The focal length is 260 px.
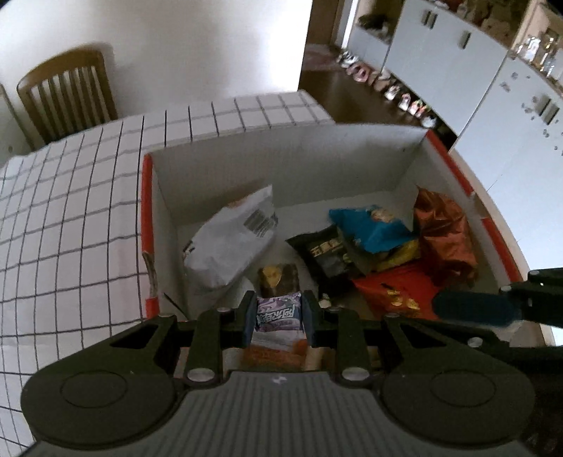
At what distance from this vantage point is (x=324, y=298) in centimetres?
22.6

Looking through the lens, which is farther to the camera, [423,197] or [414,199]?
[414,199]

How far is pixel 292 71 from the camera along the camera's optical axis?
102.0cm

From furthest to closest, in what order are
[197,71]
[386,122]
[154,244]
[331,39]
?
[331,39]
[386,122]
[197,71]
[154,244]

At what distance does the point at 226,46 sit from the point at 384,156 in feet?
3.004

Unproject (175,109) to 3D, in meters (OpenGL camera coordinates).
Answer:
(-0.170, 0.207, -0.373)

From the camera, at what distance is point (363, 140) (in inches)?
9.28

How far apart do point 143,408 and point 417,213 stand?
0.227m

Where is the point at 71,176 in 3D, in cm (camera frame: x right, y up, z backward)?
(-30.5, 8.7, -29.3)

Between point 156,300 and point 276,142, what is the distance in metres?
0.155

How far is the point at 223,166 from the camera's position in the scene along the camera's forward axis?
0.718 ft

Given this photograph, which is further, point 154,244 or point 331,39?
point 331,39

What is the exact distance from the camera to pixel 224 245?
224mm

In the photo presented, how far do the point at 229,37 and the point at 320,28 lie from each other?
2.058 m

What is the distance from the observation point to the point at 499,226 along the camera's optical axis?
4.284ft

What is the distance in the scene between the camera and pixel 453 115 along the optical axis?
56.35 inches

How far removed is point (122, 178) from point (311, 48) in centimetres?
277.5

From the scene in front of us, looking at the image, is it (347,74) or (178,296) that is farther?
(347,74)

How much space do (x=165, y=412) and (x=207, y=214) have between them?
0.781 ft

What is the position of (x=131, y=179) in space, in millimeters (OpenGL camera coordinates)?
(-192, 73, -299)

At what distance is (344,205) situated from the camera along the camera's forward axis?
0.304m

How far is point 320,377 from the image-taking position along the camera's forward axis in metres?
0.058

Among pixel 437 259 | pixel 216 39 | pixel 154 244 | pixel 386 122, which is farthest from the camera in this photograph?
pixel 386 122
